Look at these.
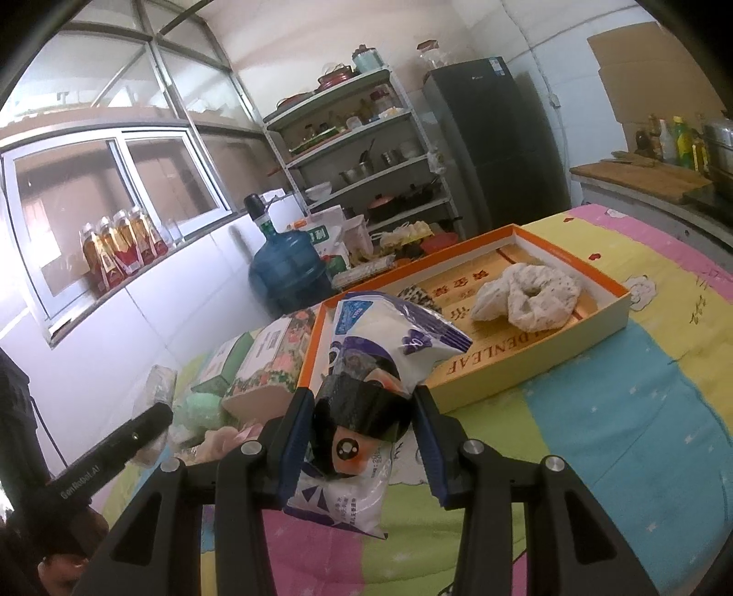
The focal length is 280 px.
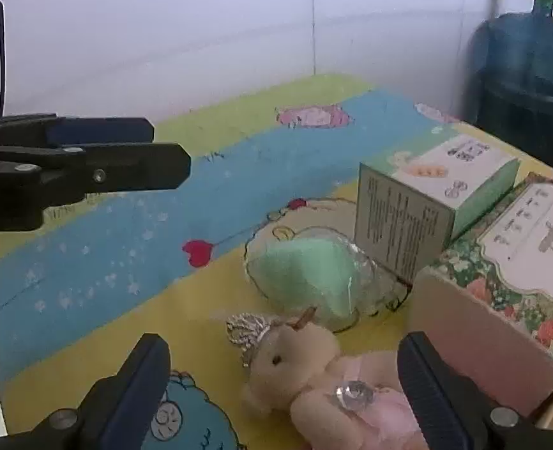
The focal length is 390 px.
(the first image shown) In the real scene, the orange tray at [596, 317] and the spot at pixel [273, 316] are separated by 1.1 metres, point to point.
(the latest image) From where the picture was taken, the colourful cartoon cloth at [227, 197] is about 0.3 metres away.
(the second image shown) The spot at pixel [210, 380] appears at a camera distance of 0.2 metres.
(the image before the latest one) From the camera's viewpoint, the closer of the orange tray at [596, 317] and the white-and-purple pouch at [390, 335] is the white-and-purple pouch.
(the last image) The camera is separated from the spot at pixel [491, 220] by 0.2 metres.
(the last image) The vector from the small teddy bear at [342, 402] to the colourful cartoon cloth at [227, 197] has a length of 0.2 metres.
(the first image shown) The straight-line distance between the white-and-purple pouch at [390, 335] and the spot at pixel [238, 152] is 2.1 metres.
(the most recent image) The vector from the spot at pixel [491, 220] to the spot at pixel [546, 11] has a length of 0.9 metres.
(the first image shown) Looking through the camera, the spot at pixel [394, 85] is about 1.6 metres away.
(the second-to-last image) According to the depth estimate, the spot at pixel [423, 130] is 1.5 metres from the camera.
